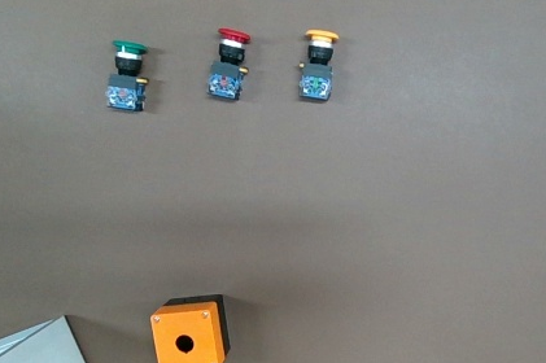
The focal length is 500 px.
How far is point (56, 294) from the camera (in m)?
0.651
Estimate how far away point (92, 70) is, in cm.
60.9
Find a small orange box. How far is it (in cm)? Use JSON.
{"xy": [191, 339], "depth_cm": 59.7}
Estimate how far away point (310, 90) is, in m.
0.586
